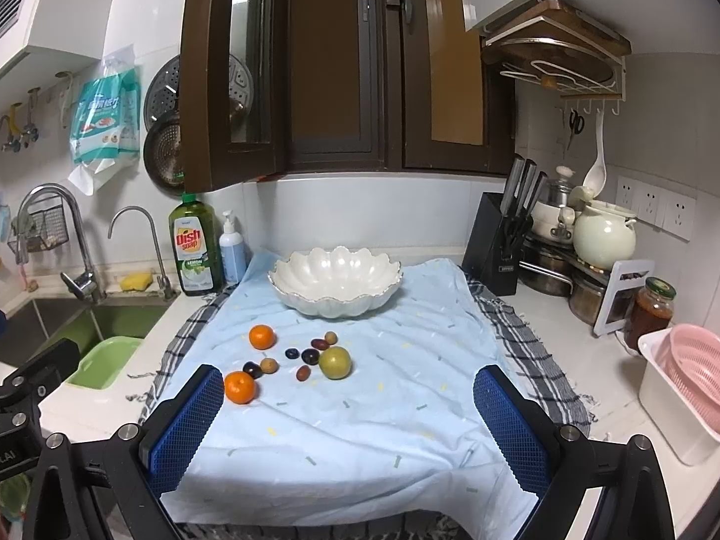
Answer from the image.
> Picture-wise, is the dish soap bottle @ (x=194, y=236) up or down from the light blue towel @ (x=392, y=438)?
Up
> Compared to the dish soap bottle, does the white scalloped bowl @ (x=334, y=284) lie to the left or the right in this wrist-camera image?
Right
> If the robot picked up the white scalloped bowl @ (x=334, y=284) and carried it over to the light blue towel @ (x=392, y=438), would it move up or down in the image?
Down
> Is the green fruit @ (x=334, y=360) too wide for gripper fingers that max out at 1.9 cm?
Yes
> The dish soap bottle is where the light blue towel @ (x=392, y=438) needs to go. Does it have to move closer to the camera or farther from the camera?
Farther
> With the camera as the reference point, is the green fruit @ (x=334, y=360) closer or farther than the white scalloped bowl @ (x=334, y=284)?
Closer
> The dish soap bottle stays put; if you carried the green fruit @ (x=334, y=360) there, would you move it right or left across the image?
Left
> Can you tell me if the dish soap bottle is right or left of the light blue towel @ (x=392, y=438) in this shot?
Left
